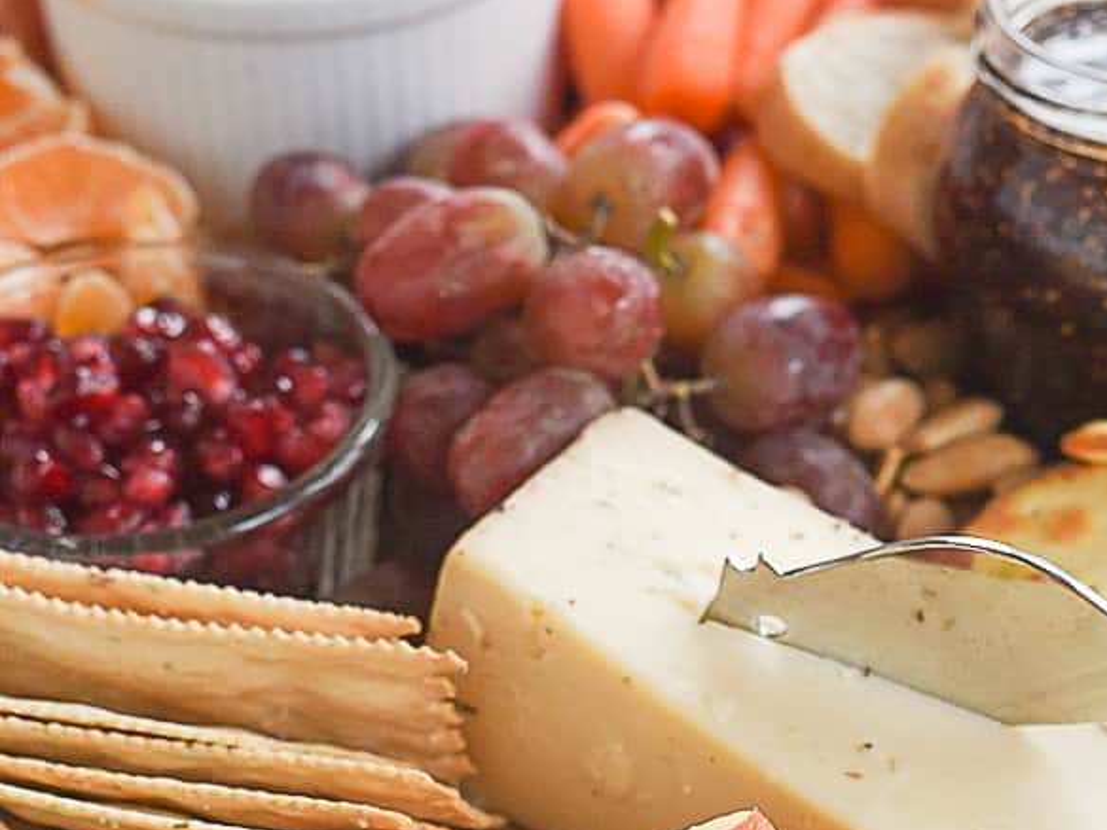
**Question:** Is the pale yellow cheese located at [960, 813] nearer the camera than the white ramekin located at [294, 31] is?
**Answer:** yes

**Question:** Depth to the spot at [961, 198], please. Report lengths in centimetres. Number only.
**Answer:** 57.1

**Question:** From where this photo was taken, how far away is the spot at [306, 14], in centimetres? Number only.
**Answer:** 60.2

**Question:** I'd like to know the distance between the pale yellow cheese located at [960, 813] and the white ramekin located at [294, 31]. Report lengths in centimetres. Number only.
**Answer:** 20.0

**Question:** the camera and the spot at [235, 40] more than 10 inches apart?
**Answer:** yes

